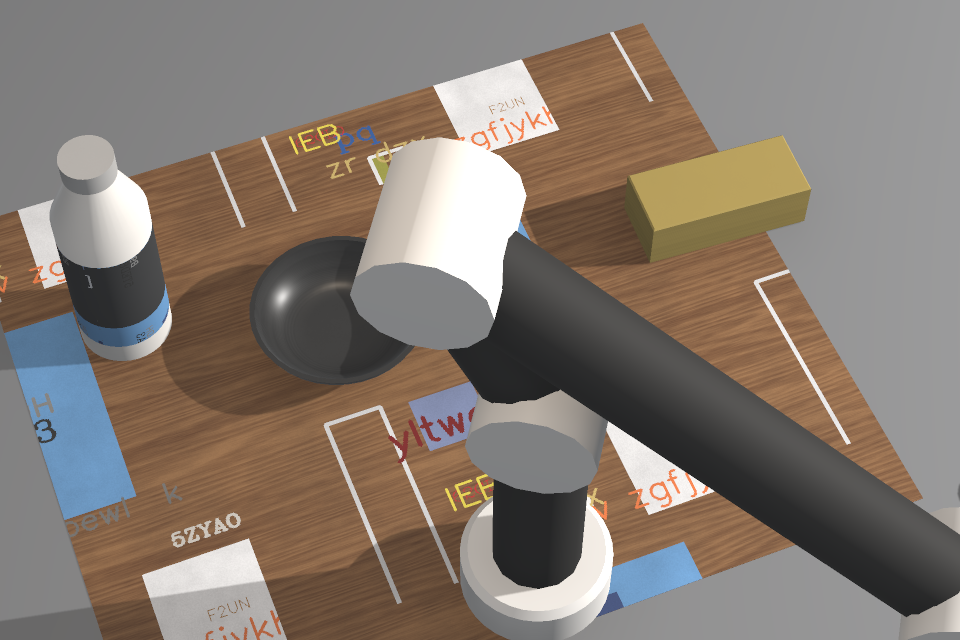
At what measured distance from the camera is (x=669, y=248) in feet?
4.046

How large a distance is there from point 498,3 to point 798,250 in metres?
0.269

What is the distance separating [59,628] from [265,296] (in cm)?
22.7

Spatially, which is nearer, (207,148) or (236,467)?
(236,467)

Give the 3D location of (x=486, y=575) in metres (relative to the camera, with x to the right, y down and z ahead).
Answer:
(0.003, 0.134, 1.084)

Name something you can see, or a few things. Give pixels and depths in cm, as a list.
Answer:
- bowl (320, 316): 121.3 cm
- bottle (109, 253): 111.4 cm

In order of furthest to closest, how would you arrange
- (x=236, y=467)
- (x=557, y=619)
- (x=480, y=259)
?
(x=236, y=467)
(x=557, y=619)
(x=480, y=259)

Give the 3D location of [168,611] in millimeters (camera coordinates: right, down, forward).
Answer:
(-167, 156, 1110)

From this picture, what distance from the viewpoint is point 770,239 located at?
1251 mm

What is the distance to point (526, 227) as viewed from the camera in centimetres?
125.5

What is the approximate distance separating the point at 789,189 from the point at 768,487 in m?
0.343

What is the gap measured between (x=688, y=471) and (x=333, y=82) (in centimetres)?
48.3

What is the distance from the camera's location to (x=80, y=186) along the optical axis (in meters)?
1.083

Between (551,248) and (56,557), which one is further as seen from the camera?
(551,248)

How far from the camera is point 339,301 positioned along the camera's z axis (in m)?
1.219

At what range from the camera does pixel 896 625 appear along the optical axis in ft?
3.633

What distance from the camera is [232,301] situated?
48.17 inches

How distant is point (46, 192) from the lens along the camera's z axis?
1269 millimetres
